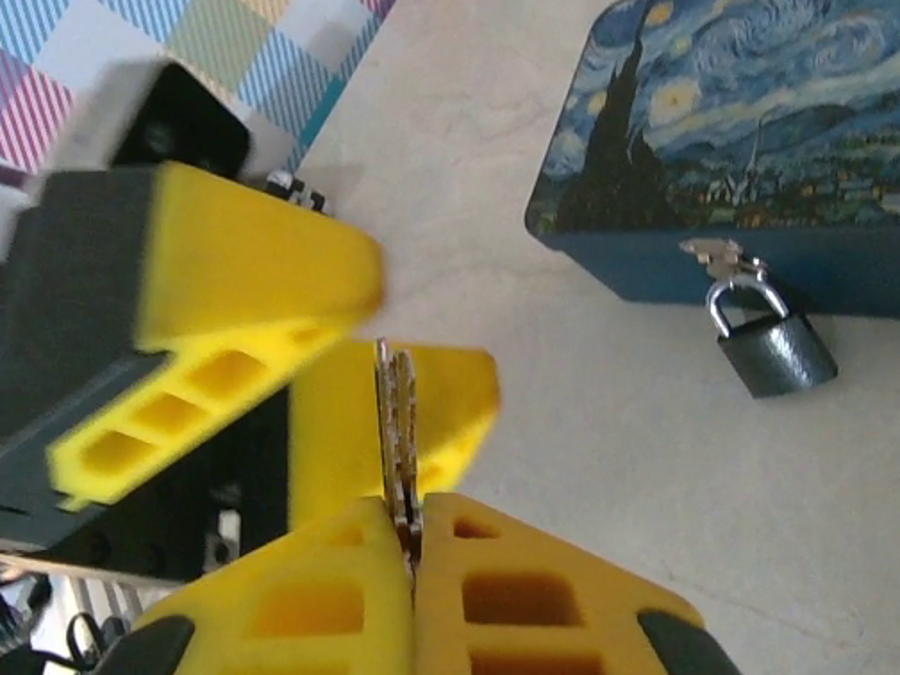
the padlock at column 775, row 350 est. width: 3.0 cm
the padlock at column 775, row 350 real-world length: 4.8 cm
